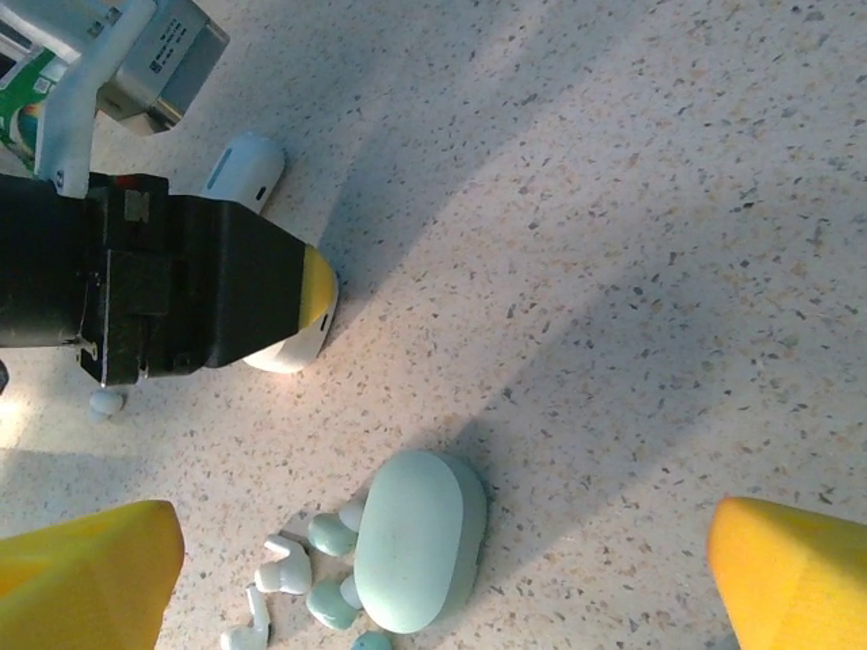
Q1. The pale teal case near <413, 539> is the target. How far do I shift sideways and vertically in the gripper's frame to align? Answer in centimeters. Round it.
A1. left by 1 cm and down by 7 cm

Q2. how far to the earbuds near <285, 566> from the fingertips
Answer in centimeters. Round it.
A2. 15 cm

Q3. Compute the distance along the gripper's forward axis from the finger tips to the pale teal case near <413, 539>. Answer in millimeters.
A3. 58 mm

